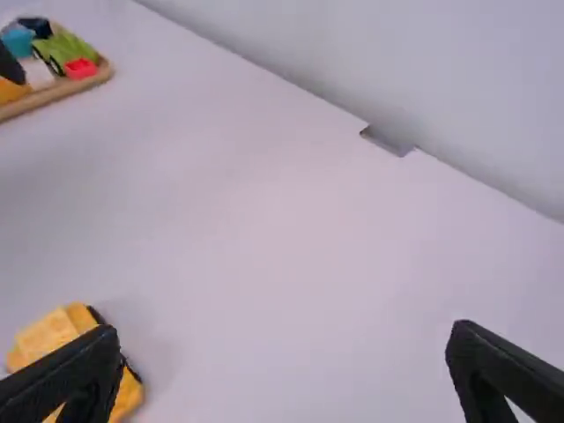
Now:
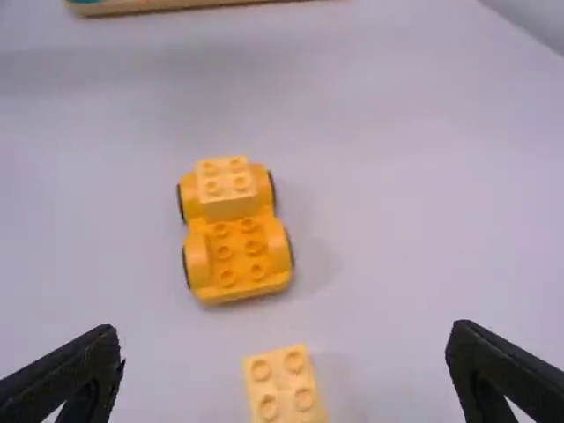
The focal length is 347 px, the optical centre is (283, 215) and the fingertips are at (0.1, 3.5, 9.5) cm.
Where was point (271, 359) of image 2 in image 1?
out of view
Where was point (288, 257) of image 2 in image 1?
[132, 378]
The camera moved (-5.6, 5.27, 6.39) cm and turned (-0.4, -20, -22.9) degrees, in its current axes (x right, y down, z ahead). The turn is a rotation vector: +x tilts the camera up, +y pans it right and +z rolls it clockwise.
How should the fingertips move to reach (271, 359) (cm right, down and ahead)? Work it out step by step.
In image 1: out of view, so can't triangulate
Depth by eye ≈ 16.2 cm
Right of the camera = (x - centre x) * depth / focal length = (271 - 283) * 16.2 / 347 = -0.6 cm
Down from the camera = (y - centre y) * depth / focal length = (359 - 215) * 16.2 / 347 = 6.7 cm
Offset = (right, down, depth) - fingertips = (-0.6, 6.7, 16.2) - (0.1, 3.5, 9.5) = (-0.7, 3.2, 6.7) cm
Between the fingers? no
